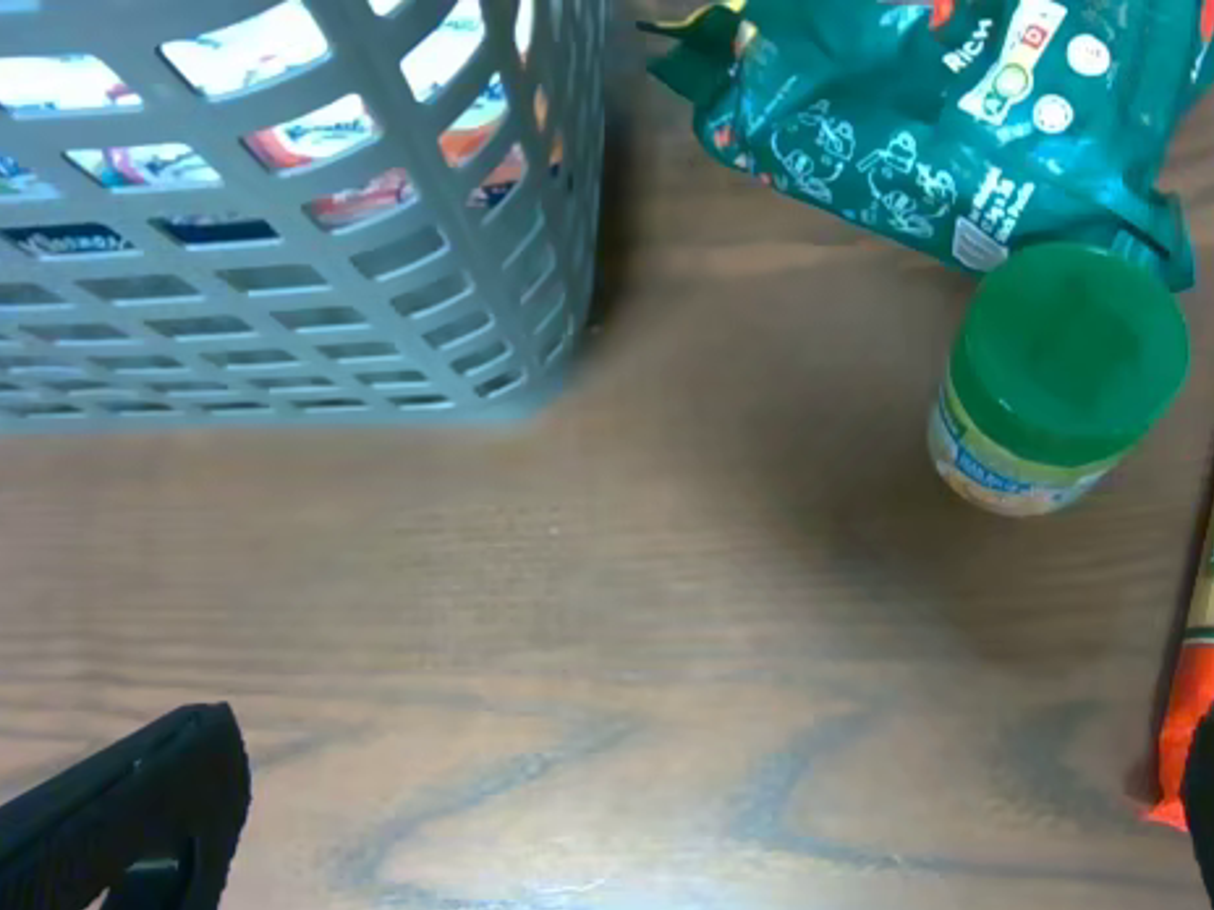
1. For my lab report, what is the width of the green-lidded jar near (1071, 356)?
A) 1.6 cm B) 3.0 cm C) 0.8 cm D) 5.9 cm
D
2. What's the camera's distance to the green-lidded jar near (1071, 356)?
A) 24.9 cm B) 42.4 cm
A
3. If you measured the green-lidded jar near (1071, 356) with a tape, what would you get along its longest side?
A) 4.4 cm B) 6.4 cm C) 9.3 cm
C
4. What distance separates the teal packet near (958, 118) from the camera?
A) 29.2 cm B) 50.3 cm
A
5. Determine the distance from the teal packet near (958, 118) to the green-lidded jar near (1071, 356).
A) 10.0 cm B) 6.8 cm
A
